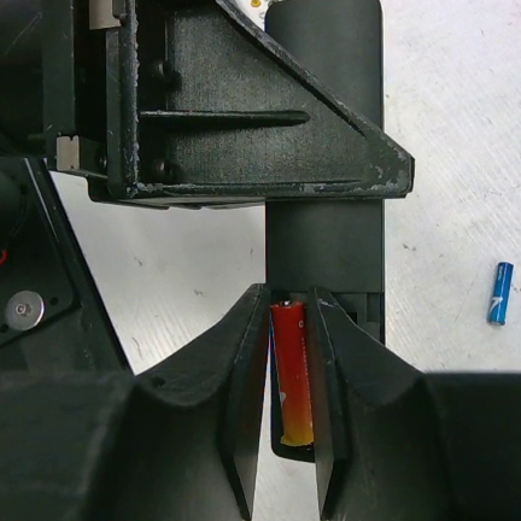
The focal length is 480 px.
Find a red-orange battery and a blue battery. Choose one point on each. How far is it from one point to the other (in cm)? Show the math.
Red-orange battery: at (288, 315), depth ≈ 13.7 cm
Blue battery: at (497, 311), depth ≈ 31.9 cm
Difference in the image plane ≈ 14.1 cm
Depth difference = 31.9 - 13.7 = 18.2 cm
Total distance = √(difference in the image plane² + depth difference²) = √(14.1² + 18.2²) = 23.0 cm
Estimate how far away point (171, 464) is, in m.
0.05
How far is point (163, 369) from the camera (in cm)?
8.2
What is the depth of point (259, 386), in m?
0.11
